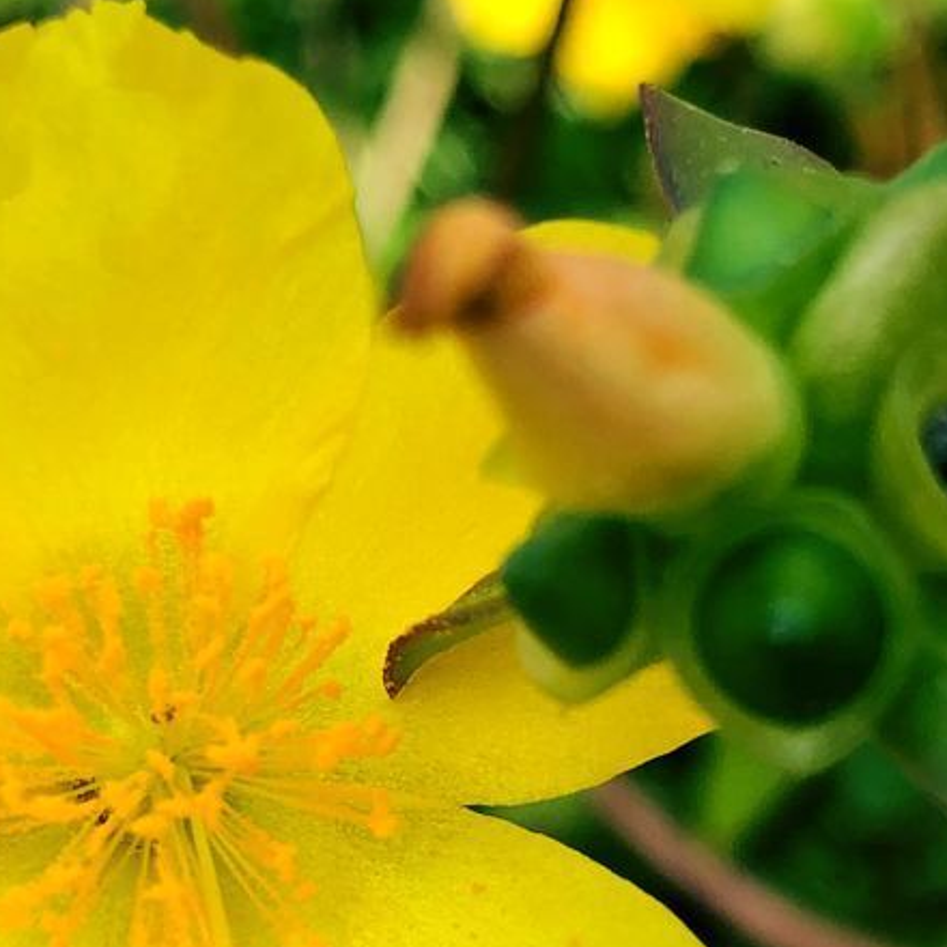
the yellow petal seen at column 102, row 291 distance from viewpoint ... 7.0 centimetres
